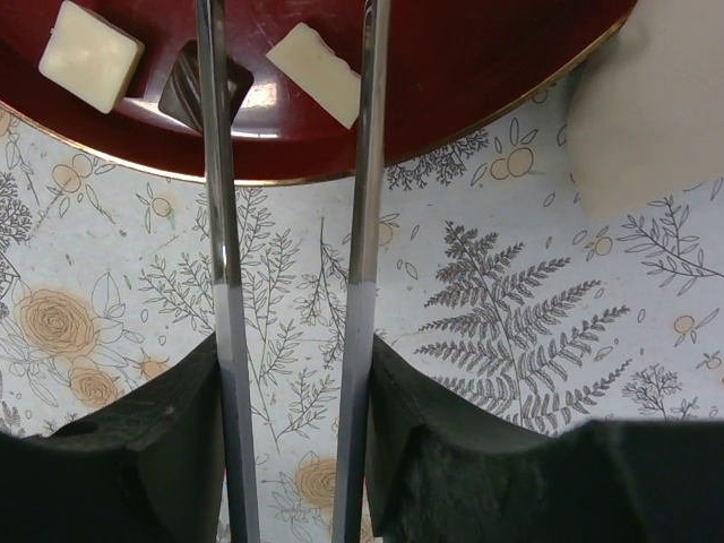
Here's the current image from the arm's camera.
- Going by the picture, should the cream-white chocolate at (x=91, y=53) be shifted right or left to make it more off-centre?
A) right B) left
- B
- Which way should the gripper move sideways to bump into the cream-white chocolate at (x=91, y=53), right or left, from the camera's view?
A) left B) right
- A
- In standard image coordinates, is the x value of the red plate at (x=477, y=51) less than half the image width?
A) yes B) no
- B
